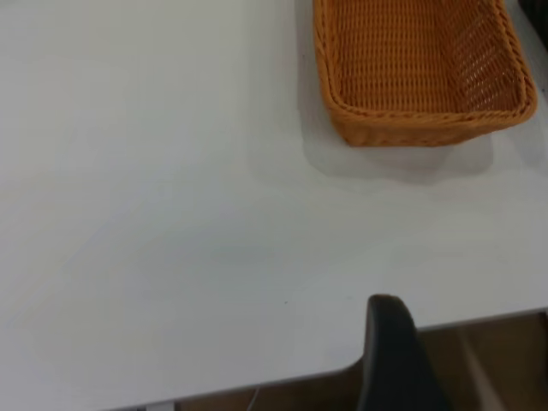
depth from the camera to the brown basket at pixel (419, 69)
23.3 in.
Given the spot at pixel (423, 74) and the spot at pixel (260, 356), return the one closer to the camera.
The spot at pixel (260, 356).
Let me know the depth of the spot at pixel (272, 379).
17.4 in.
